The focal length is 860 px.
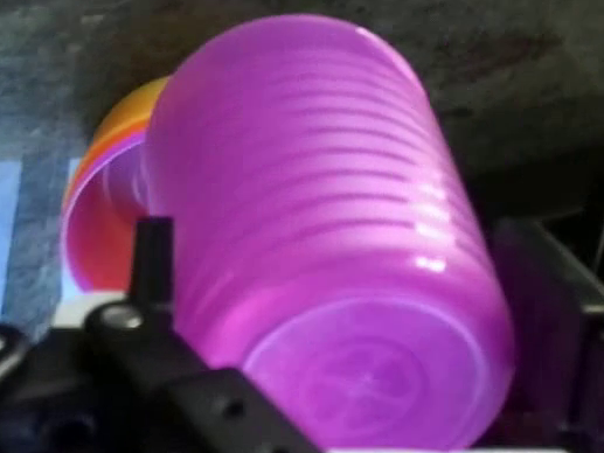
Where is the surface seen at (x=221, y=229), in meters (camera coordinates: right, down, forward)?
(-0.015, 0.000, 0.155)

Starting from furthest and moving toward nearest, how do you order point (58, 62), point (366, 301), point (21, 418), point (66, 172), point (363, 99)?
point (66, 172)
point (58, 62)
point (363, 99)
point (366, 301)
point (21, 418)

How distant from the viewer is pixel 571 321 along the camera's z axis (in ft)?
0.46

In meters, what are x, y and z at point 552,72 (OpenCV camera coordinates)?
(0.110, -0.070, 0.402)

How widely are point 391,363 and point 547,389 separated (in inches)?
0.97

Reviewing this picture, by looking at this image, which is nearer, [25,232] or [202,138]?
[202,138]

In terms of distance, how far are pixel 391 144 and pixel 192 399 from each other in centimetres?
8.2

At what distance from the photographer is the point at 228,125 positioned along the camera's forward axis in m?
0.17

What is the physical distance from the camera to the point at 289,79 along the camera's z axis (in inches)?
6.94

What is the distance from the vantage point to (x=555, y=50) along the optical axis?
1.295 feet

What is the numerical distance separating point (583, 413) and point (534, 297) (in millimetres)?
21

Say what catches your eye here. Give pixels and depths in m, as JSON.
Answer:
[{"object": "upside-down purple cup", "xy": [320, 197], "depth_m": 0.152}]

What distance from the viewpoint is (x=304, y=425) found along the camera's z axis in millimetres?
156

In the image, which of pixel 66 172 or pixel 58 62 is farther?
pixel 66 172

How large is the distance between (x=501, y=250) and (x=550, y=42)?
25.1 cm

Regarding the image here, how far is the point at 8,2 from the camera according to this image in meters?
0.33

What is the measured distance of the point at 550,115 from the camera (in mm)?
418

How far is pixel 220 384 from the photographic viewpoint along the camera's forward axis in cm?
10.0
